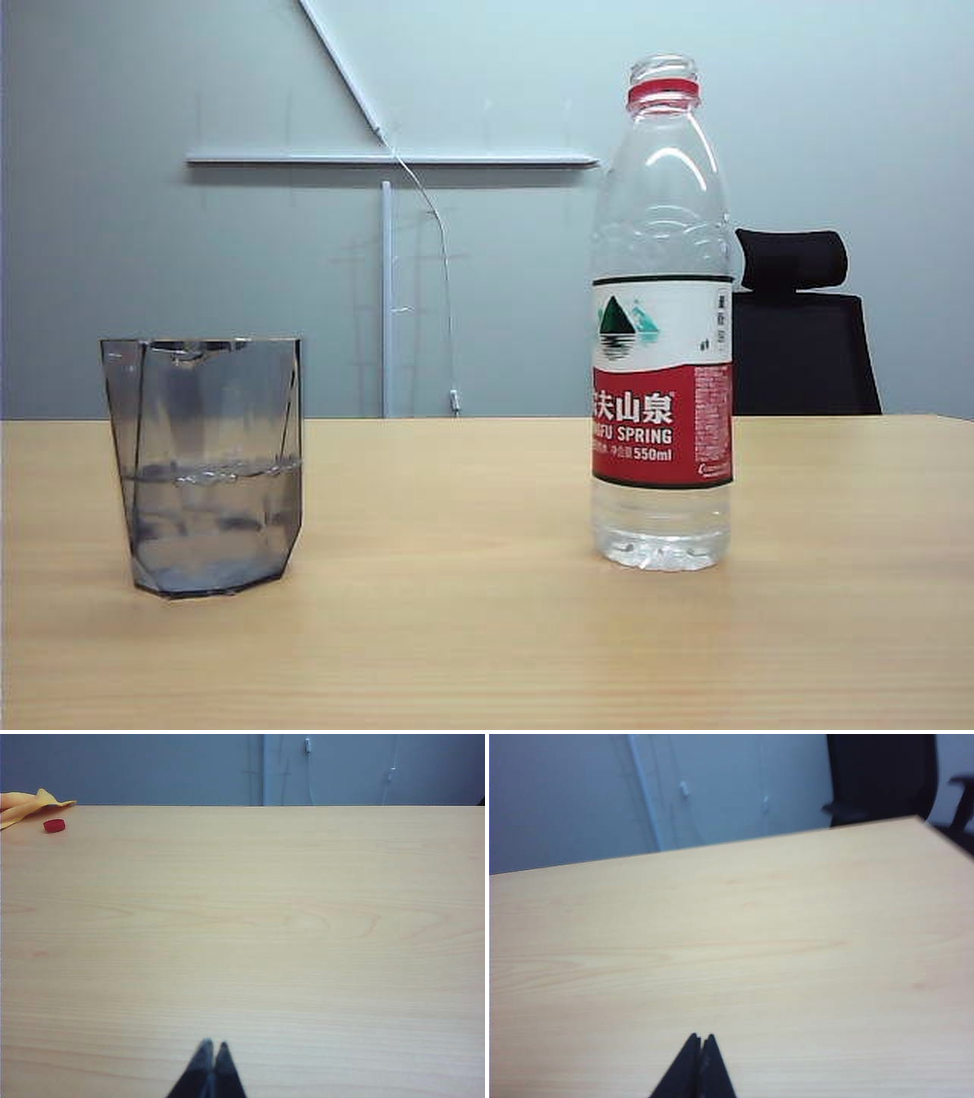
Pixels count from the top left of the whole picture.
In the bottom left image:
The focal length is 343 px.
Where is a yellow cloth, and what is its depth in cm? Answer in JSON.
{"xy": [27, 804], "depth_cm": 65.4}
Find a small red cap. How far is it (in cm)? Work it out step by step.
Position in the image: (53, 825)
Opposite edges: (43, 825), (65, 825)
Size in pixels = 65 - 43 = 22 px
Actual size ≈ 3.6 cm
Depth = focal length · actual size / size in pixels = 343 · 3.6 / 22 = 56.1 cm
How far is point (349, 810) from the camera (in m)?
0.654
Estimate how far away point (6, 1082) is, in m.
0.226
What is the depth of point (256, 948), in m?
0.330
